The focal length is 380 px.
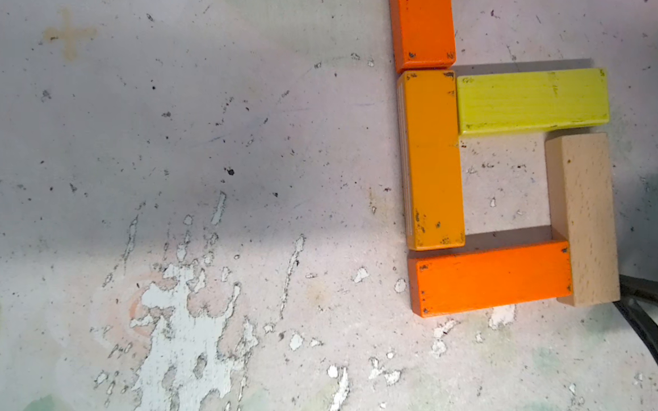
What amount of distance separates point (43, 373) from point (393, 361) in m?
0.17

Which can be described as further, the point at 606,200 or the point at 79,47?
the point at 606,200

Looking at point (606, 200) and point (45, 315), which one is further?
point (606, 200)

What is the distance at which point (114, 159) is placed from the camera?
0.626ft

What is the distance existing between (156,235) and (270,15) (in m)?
0.12

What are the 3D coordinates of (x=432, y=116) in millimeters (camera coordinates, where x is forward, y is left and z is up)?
(199, -54, 43)

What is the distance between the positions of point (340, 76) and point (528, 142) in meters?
0.12

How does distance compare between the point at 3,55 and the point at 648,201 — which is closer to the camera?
the point at 3,55

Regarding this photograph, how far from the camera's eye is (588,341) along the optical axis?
0.22m

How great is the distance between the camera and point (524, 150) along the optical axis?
220mm

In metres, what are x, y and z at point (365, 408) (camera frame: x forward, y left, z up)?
(0.204, -0.020, -0.104)

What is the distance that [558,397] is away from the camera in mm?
219

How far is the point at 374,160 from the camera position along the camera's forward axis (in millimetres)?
208

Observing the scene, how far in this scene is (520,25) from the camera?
8.67 inches

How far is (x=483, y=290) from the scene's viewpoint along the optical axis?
0.662 ft

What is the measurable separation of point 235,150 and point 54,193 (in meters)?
0.09

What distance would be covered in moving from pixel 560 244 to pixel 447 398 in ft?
0.34

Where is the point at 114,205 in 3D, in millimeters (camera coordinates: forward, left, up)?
(190, 105, -1)

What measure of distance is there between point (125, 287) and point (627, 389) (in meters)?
0.29

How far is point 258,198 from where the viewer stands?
19.9 cm

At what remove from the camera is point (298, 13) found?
20.4 cm
